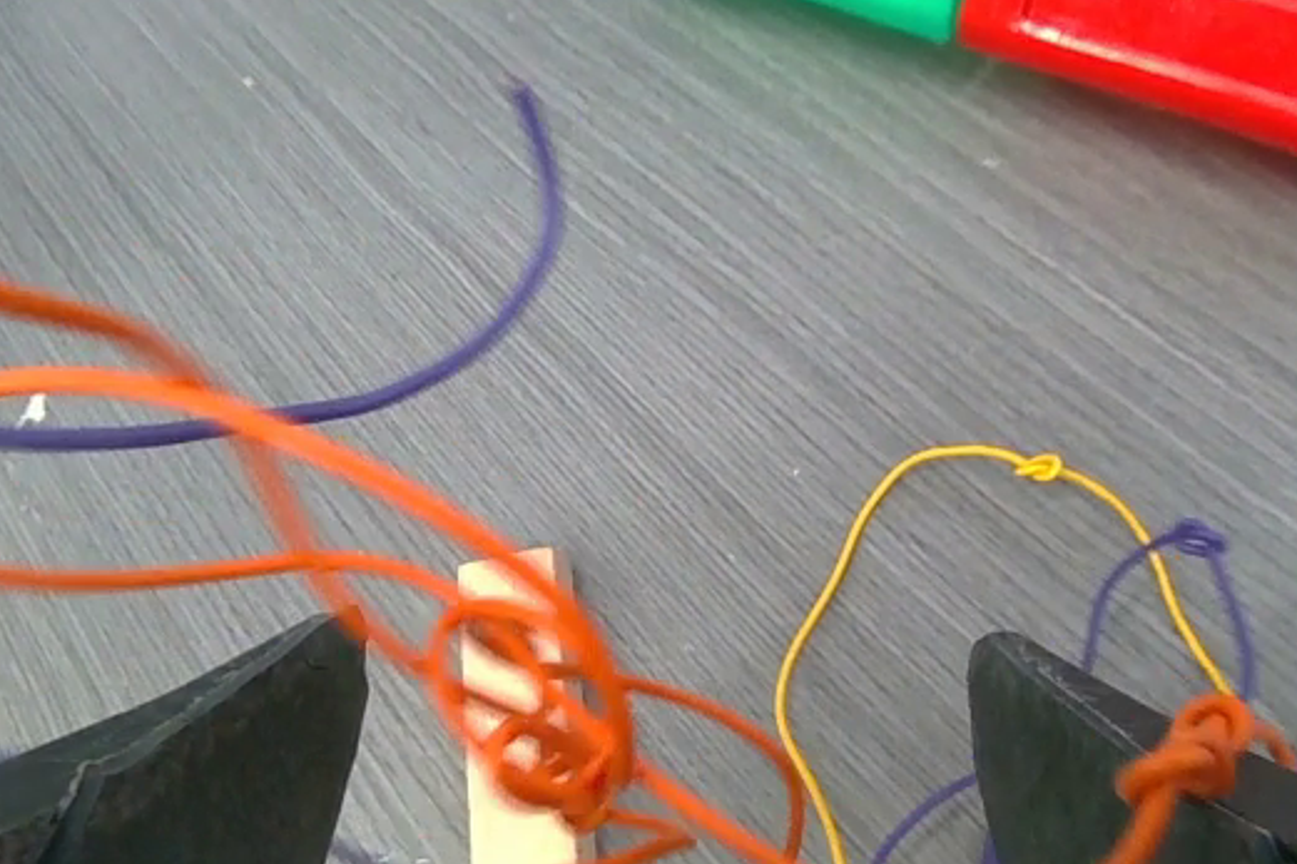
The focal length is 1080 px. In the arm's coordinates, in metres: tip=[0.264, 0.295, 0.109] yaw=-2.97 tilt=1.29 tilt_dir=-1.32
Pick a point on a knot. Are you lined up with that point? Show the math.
Knot: at (1039, 469)
Going straight down, the gripper lands at: (780, 764)
Error right in the image ≈ 0.062 m
Error up in the image ≈ 0.063 m
Image right, in the arm's axes = (cos(yaw), sin(yaw)) = (cos(-2.97), sin(-2.97)) = (-0.985, -0.171)
Image up, in the arm's axes = (-sin(yaw), cos(yaw)) = (0.171, -0.985)
Move = error right · image right + error up · image up = 0.062 · (-0.985, -0.171) + 0.063 · (0.171, -0.985) = (-0.050, -0.073) m
New position = tip + move = (0.264, 0.295) + (-0.050, -0.073) = (0.214, 0.222) m
Length of the move = √((-0.050)² + (-0.073)²) = 0.088 m
Lined up (within 0.02 m)? 0.088 ≥ 0.02, so no
